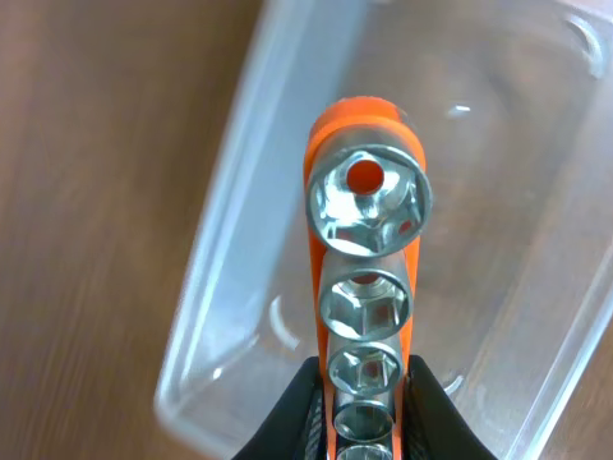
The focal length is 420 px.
Operator: In gripper coordinates, how is the container seen at column 558, row 93 offset from the fingertips?
Robot: 4.7 inches to the right, then 1.4 inches up, then 7.9 inches forward
